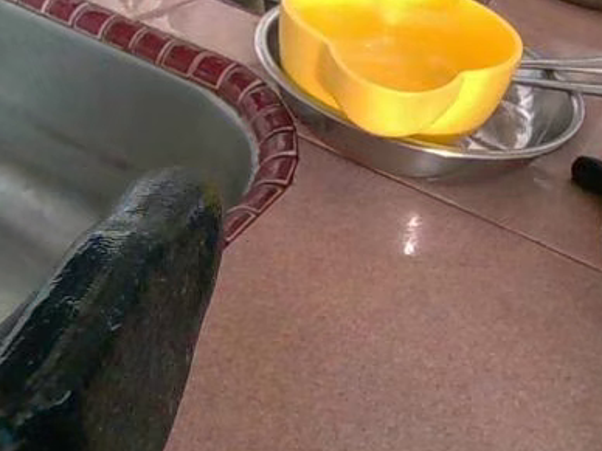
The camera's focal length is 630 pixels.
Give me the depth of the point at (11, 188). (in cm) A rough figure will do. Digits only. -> 43
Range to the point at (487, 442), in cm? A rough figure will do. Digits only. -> 18
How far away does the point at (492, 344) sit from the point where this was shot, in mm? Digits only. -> 210
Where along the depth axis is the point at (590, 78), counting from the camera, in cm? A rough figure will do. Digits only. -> 34
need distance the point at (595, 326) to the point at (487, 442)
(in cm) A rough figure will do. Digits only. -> 7
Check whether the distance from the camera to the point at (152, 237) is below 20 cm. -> yes
